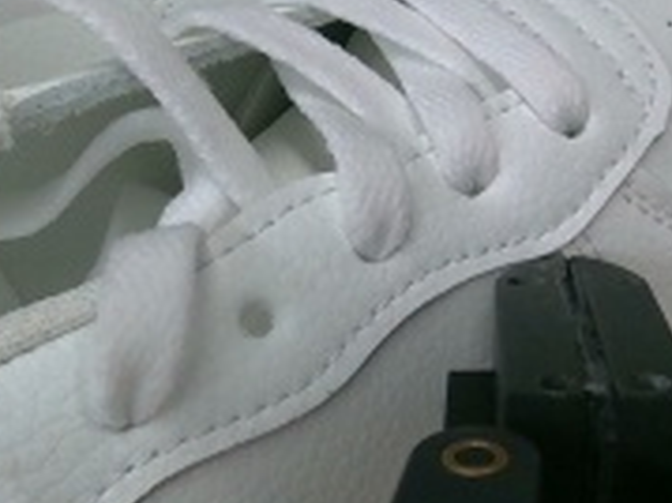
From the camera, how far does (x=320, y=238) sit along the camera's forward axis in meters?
0.10

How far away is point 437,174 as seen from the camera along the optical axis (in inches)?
4.08

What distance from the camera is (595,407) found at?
7.3 centimetres

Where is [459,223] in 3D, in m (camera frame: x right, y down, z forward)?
(0.016, -0.004, 0.102)

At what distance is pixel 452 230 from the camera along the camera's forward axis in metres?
0.10

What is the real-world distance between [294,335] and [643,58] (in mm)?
67

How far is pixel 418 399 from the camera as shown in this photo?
96 millimetres

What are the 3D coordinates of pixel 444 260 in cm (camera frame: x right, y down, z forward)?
(1.4, 0.1, 10.0)

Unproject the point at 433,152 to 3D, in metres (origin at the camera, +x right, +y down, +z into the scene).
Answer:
(0.013, -0.013, 0.105)

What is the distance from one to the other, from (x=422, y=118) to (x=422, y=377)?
3.3 centimetres

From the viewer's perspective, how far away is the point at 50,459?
0.09 m

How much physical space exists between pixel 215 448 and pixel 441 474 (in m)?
0.03

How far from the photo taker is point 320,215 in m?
0.10

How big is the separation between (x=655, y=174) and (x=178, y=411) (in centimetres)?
6.9

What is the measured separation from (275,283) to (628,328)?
0.131 ft

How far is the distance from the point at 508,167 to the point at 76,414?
5.8cm

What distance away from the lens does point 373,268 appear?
0.321 feet

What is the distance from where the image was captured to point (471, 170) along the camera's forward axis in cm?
10.2
